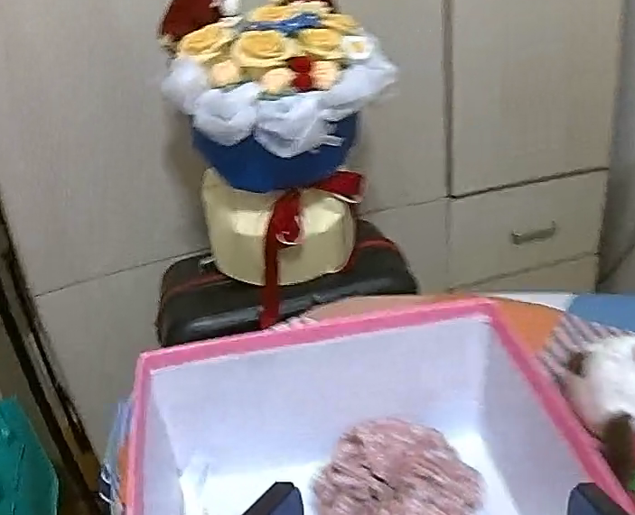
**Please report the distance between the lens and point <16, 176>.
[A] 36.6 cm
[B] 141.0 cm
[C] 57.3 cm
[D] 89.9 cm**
D

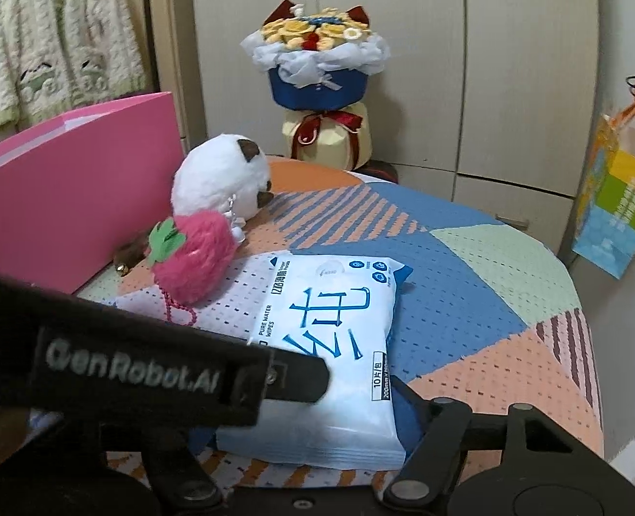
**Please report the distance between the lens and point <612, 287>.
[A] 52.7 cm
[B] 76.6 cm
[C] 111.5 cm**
A

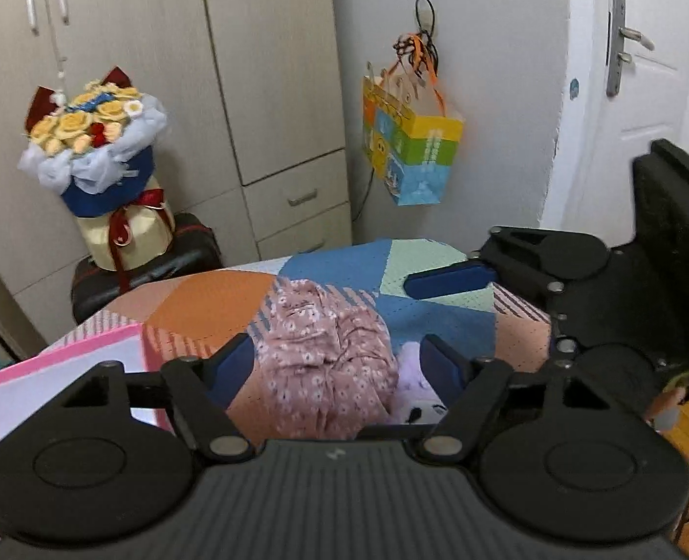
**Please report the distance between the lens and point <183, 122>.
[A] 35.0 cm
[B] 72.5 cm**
B

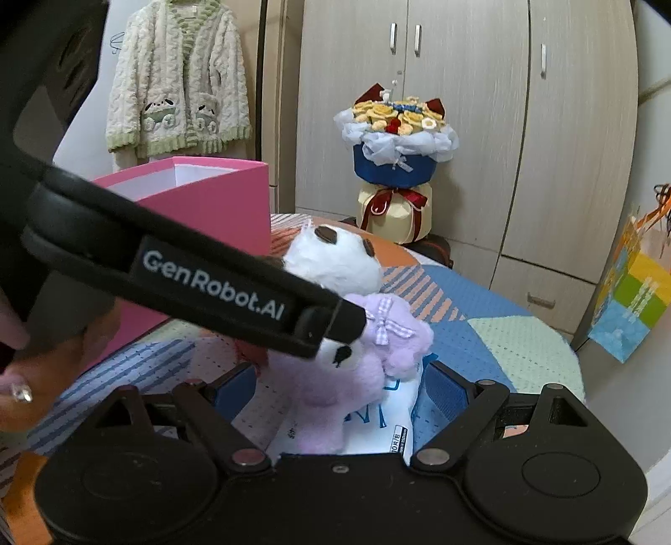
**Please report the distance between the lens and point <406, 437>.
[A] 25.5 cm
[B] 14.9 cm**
B

